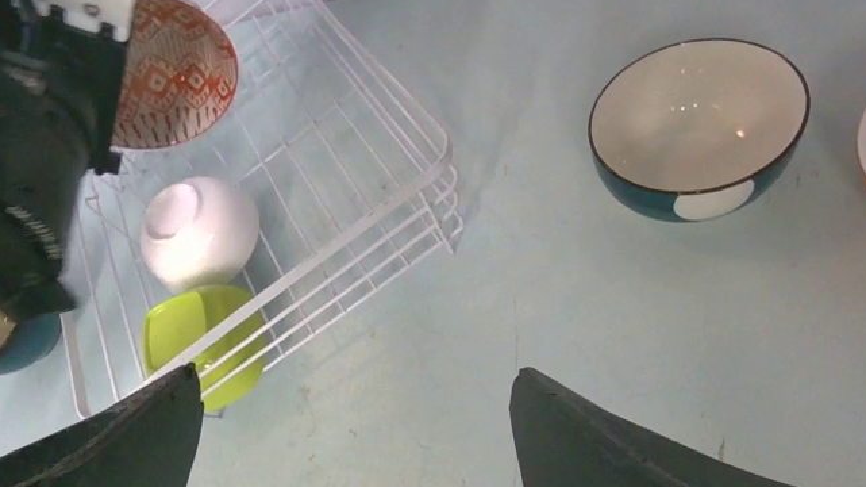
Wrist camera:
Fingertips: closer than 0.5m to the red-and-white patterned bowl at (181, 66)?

yep

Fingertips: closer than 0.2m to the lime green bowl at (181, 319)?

nope

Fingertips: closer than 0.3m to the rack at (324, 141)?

nope

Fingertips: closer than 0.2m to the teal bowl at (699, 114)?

nope

